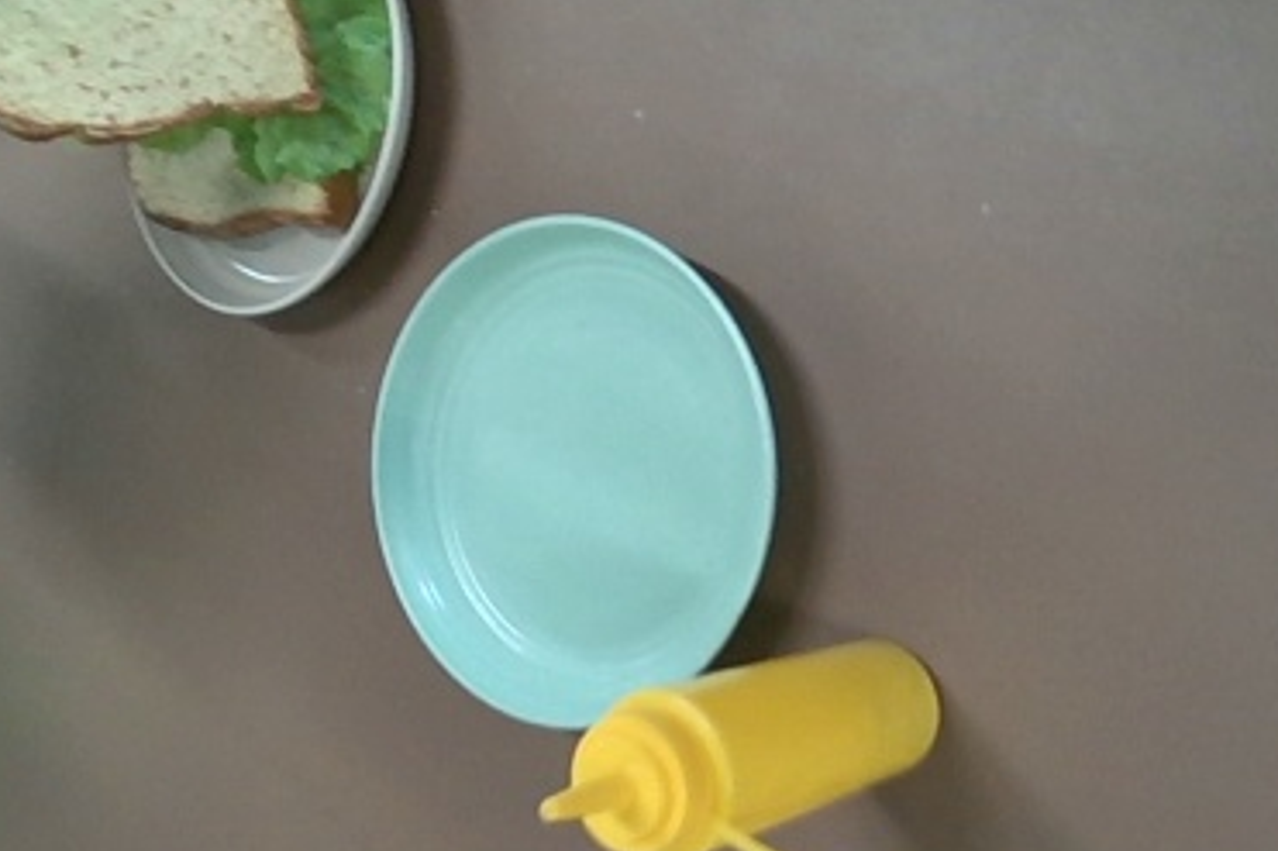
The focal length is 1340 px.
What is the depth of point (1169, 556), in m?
0.407
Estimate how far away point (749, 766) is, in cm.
34.2
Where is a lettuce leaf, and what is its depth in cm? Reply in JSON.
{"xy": [325, 142], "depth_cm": 57.9}
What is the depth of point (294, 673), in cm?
65.7
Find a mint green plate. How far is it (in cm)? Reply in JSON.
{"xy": [570, 418], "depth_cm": 53.6}
